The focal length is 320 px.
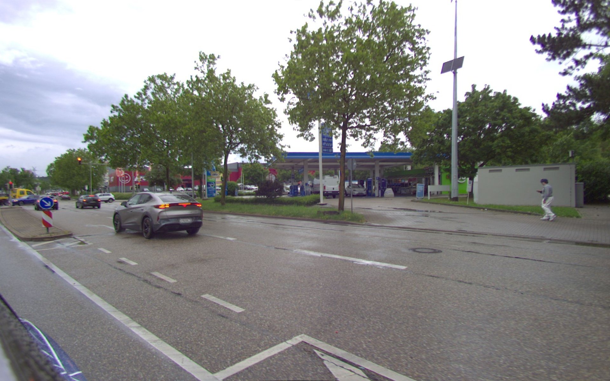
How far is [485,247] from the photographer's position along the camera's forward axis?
332 inches

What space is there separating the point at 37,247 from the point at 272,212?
12.7 meters

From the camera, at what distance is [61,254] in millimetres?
8282

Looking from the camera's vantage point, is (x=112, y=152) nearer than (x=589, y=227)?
No

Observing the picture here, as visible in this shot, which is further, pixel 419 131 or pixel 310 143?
pixel 310 143

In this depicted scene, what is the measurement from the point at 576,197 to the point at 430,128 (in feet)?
33.1

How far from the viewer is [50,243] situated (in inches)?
403

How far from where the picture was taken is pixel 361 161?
39.1 m

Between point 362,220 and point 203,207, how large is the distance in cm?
847

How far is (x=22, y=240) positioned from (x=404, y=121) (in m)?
17.5

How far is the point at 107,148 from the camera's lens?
33.4m

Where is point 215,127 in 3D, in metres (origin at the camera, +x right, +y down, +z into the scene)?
(-6.43, -4.57, 24.13)

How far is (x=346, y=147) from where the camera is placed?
1811cm

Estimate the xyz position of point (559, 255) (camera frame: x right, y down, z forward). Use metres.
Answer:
(5.98, 1.49, 7.32)

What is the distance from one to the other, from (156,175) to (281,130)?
162 feet

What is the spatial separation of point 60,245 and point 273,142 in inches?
769

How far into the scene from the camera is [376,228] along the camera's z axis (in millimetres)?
13881

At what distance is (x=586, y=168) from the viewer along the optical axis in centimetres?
2380

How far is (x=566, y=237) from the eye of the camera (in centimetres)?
1023

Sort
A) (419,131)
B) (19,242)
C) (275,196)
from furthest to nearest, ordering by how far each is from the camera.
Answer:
(275,196)
(419,131)
(19,242)

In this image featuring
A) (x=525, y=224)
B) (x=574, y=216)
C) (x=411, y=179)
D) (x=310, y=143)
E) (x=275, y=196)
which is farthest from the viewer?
(x=411, y=179)

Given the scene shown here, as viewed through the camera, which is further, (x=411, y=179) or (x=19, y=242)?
(x=411, y=179)

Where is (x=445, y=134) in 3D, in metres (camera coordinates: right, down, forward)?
(13.05, -4.78, 28.47)
